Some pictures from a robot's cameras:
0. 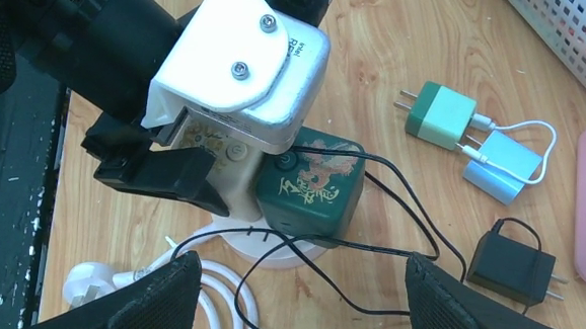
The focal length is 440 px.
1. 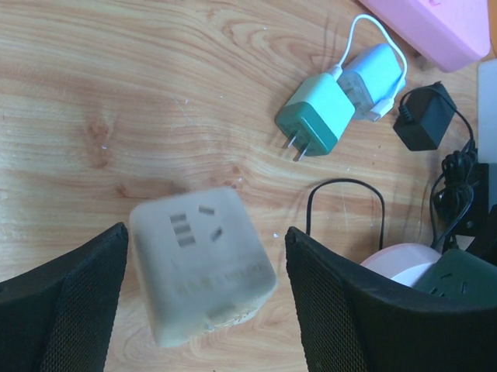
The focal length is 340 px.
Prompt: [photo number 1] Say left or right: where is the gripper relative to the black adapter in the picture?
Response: Left

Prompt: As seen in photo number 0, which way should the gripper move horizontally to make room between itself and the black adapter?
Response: Left

